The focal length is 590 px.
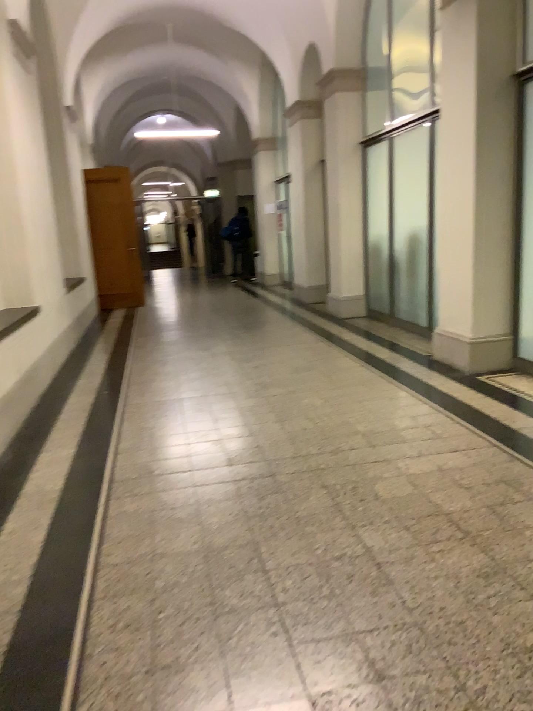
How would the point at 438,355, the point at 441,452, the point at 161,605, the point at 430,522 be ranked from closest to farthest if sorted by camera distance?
1. the point at 161,605
2. the point at 430,522
3. the point at 441,452
4. the point at 438,355

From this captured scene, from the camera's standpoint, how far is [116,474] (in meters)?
3.05

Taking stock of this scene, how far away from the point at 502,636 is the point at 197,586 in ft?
3.26

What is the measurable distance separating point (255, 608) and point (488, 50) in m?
4.11

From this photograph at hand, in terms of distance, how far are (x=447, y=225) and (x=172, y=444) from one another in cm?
296

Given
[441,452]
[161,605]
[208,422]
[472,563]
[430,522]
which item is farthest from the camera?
[208,422]

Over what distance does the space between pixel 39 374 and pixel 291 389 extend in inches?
74.7

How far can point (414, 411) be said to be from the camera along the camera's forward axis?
12.4 feet

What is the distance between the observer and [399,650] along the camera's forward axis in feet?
5.57

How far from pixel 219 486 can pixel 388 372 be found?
89.3 inches

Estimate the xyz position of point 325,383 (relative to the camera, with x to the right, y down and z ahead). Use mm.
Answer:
(459, 274, 4543)

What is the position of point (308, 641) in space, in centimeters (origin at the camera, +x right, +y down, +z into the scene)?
(13, 87, 175)

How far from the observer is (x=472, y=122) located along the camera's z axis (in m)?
4.33

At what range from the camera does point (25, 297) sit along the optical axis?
15.8 ft

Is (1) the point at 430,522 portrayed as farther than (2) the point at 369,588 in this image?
Yes

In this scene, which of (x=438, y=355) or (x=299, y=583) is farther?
(x=438, y=355)

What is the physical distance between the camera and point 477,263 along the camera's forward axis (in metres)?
4.51

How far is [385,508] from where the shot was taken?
8.36ft

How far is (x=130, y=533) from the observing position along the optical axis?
2.45 metres

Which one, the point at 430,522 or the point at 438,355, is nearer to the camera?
the point at 430,522

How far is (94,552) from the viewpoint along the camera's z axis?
232cm

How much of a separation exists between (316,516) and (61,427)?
80.8 inches

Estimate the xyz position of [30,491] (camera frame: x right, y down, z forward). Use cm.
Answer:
(-117, 71, 293)
